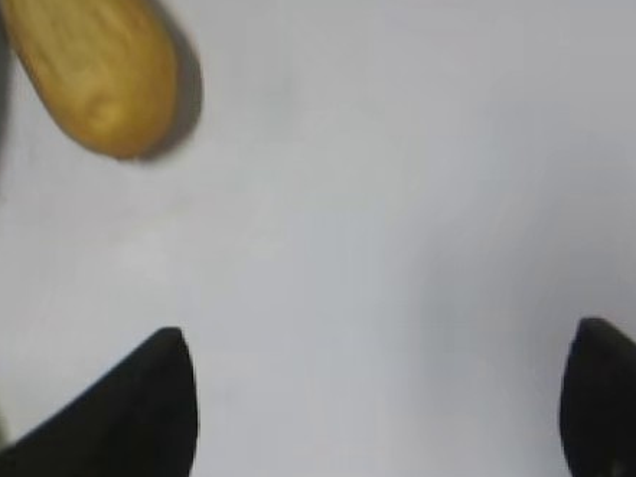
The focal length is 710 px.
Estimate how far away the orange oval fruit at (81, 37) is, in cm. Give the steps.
True size ≈ 6.1 cm
Edge pixels: (25, 69), (146, 0)
Size in the image = √((146 - 25)² + (69 - 0)²) = 139 px
Distance = focal length · true size / size in the image = 710 · 6.1 / 139 = 31.2 cm
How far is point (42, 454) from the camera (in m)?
0.079
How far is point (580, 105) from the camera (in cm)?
37.0
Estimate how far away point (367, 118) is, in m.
0.363
